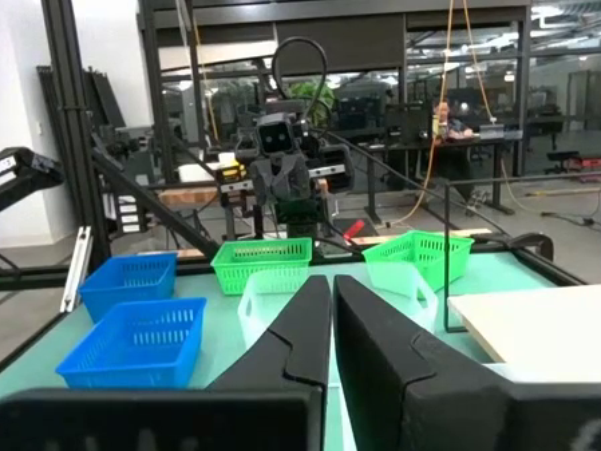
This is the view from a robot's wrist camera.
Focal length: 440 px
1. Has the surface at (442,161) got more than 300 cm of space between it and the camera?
yes
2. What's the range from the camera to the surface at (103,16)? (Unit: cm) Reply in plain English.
The distance between the lens and the surface at (103,16) is 350.8 cm.
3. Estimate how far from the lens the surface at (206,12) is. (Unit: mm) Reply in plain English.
The z-distance from the camera to the surface at (206,12) is 4388 mm.
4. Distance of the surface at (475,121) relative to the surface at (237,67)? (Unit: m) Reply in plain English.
The 3D distance between the surface at (237,67) and the surface at (475,121) comes to 2.444 m.
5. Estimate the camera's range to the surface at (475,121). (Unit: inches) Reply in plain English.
In this image, the depth of the surface at (475,121) is roughly 174.2 in.
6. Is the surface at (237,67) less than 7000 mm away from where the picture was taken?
yes
